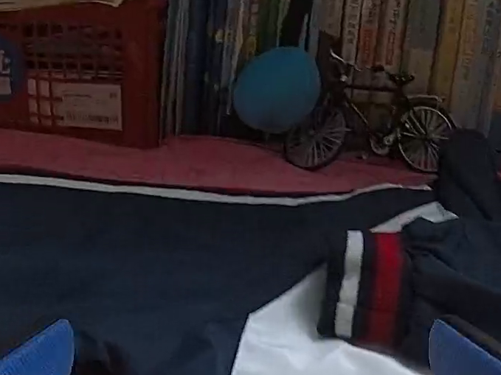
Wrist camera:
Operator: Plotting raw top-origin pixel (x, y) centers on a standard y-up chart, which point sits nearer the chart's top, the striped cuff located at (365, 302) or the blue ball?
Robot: the striped cuff
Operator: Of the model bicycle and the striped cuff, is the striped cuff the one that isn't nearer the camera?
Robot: no
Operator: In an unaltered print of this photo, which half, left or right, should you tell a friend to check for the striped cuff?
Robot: right
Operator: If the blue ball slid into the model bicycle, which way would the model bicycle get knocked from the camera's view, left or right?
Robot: right
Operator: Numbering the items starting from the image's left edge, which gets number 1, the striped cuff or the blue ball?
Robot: the blue ball
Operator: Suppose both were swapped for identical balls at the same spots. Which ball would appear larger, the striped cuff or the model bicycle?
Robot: the striped cuff
